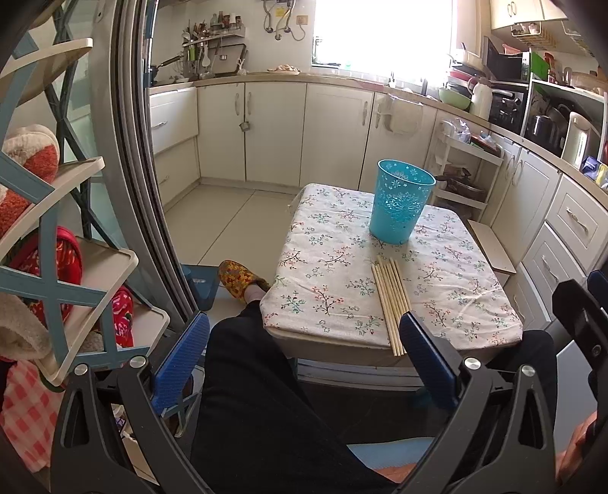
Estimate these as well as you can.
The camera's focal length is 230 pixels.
Given the point at column 163, row 301 and the point at column 264, row 250, return the one closer to the camera. -> the point at column 163, row 301
Tell me the distance from the viewpoint to the point at column 303, row 63. [mm] -> 1365 mm
How far are the point at column 377, row 396 and the point at column 451, row 215 from each other? [mm] -> 619 mm
At what distance from the camera does the point at column 227, row 119 appear? [mm] -> 1241 mm
